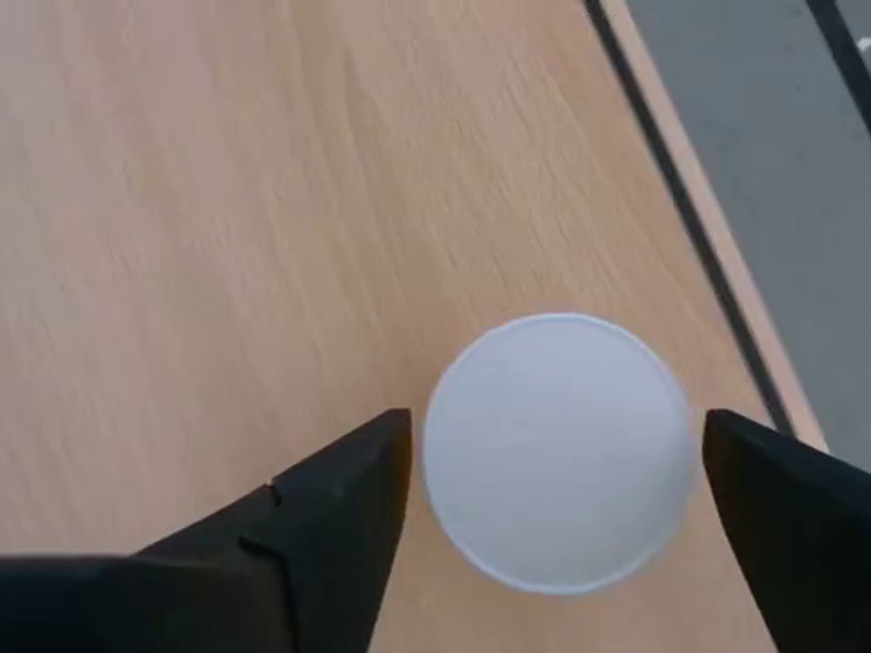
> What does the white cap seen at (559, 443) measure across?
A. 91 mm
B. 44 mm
B.
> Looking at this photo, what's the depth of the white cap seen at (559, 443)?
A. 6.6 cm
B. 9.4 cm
B.
